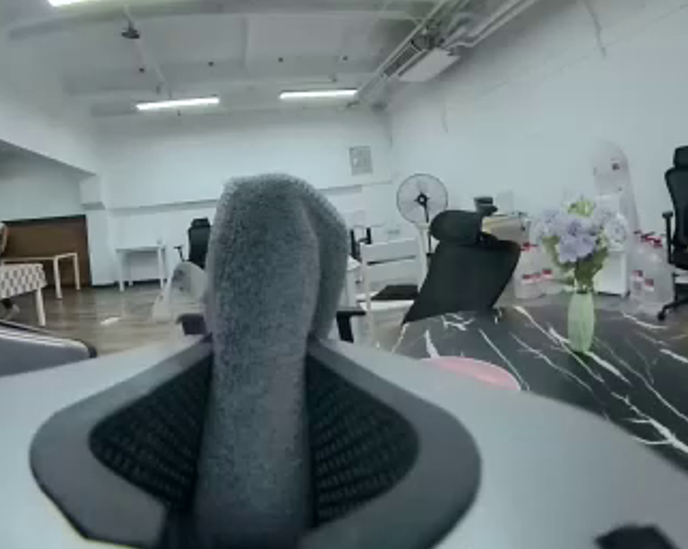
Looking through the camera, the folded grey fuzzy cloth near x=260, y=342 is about 10 cm away.
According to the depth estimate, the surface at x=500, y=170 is 381 cm from the camera.
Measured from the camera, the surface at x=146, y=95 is 385 cm away.
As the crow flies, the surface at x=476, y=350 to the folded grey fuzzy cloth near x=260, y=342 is 78 cm.
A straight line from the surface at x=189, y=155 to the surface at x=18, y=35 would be 336 cm long.
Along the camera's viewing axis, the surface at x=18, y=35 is 167 cm out.
